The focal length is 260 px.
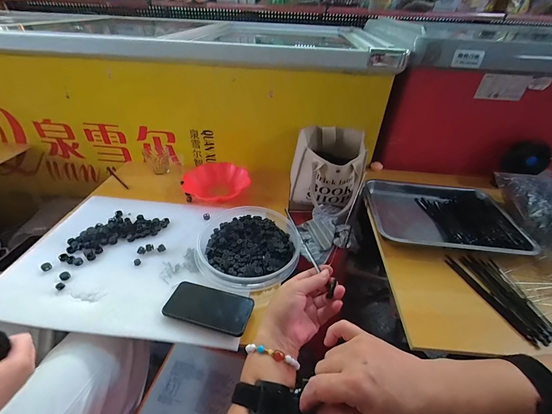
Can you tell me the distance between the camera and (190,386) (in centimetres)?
67.5

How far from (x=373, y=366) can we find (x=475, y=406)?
0.083 meters

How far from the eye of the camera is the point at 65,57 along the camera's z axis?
0.782 m

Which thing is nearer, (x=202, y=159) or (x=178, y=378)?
(x=178, y=378)

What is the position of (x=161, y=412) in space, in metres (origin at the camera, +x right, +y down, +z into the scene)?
(-0.268, 0.481, 0.621)

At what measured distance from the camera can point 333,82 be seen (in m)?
0.834

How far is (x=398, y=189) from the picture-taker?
772 mm

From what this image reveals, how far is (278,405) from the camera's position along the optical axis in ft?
0.920

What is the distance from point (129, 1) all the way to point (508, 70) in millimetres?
2265

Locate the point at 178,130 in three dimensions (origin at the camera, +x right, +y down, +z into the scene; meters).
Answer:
(-0.392, -0.311, 1.070)

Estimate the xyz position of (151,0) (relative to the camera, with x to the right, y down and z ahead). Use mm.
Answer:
(-843, -1396, 1788)

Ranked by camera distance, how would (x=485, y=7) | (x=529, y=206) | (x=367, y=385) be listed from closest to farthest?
(x=367, y=385)
(x=529, y=206)
(x=485, y=7)

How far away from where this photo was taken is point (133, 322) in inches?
19.12

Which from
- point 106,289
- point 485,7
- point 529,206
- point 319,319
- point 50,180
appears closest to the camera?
point 319,319

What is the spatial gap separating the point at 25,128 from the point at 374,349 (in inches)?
48.93

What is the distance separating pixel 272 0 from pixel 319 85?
4.554 feet

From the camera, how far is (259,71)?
0.923 meters

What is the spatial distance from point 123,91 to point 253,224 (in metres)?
0.694

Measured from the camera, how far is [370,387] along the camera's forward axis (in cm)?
23.1

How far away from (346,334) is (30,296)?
23.75 inches

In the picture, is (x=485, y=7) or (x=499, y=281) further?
(x=485, y=7)

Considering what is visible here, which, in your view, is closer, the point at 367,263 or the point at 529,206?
the point at 529,206

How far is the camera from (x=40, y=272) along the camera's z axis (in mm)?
556
